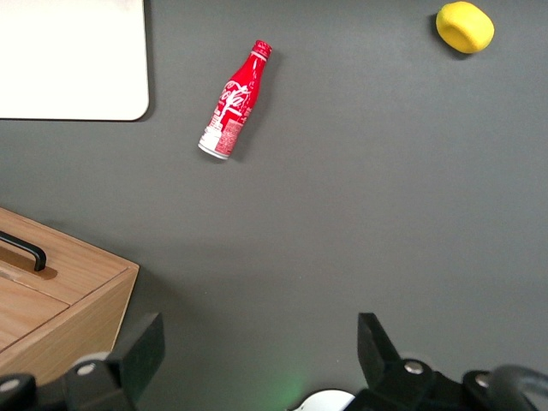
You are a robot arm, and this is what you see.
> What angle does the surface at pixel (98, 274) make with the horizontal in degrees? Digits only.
90
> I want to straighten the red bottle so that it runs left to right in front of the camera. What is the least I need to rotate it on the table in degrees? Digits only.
62
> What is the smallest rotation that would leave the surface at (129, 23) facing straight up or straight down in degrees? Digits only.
1
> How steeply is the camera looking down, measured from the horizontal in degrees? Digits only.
78
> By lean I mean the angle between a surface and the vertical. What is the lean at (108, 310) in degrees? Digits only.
2
